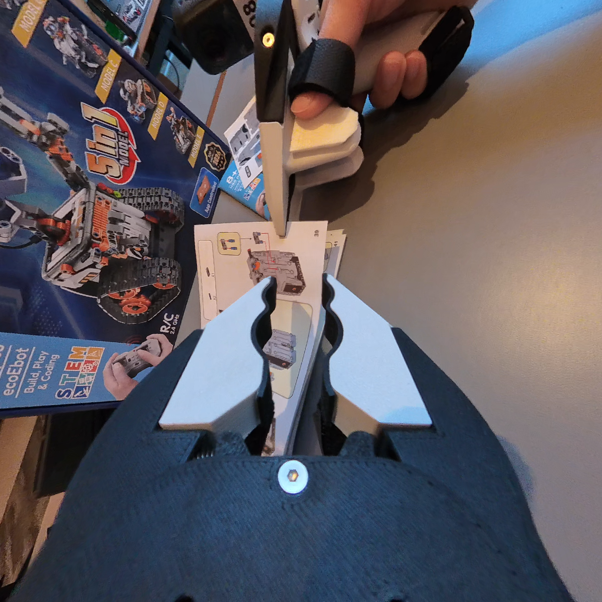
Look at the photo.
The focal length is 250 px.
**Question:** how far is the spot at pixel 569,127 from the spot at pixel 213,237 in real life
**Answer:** About 20.6 cm.

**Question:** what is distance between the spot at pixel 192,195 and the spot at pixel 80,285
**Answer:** About 14.4 cm.

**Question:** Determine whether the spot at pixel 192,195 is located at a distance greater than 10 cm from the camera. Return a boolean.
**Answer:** True

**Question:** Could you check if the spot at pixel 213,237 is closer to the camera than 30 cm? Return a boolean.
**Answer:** True

